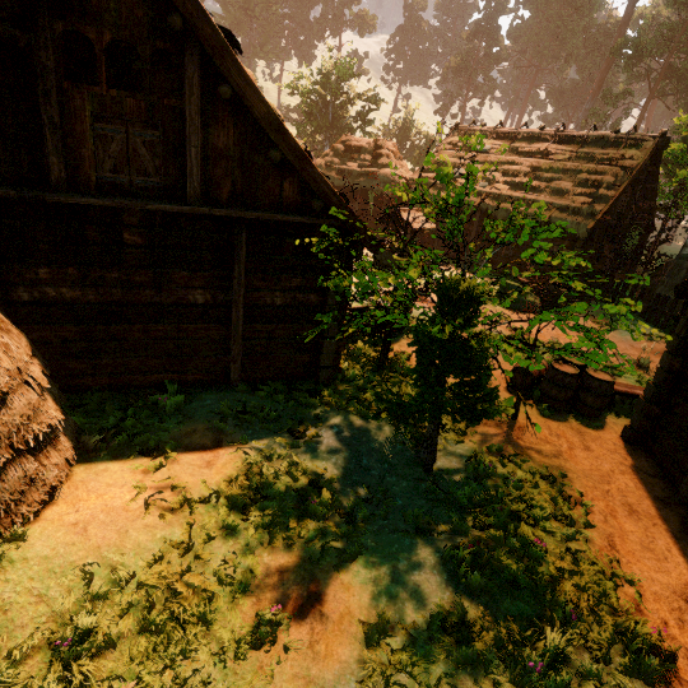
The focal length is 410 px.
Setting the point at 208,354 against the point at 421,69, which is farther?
the point at 421,69

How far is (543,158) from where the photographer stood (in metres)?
22.1

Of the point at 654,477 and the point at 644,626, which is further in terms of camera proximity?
the point at 654,477

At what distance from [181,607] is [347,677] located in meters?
1.98

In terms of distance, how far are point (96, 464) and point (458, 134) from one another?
28649 millimetres

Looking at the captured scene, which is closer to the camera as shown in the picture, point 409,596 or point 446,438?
point 409,596

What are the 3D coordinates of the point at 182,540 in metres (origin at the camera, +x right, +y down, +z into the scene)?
(-2.06, 2.49, 5.35)

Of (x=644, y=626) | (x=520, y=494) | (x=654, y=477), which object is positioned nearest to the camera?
(x=644, y=626)

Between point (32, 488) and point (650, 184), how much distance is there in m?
27.6

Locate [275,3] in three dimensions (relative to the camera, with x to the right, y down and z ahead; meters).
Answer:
(-9.53, -47.87, 54.70)

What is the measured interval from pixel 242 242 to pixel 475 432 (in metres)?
6.21

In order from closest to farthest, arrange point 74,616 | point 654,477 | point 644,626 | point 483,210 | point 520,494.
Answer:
point 74,616 < point 644,626 < point 520,494 < point 654,477 < point 483,210

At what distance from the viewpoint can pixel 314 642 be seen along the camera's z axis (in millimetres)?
4714

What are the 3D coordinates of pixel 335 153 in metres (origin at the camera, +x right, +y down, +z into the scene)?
(-0.57, -13.40, 27.86)

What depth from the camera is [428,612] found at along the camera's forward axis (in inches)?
201

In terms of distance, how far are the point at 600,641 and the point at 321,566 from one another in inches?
133

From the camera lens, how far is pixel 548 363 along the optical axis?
11852mm

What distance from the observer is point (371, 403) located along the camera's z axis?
9031 mm

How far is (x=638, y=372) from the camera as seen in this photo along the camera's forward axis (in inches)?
495

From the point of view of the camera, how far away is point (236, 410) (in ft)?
26.4

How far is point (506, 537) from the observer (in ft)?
20.4

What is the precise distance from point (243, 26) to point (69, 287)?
6557cm

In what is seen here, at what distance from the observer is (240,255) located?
303 inches
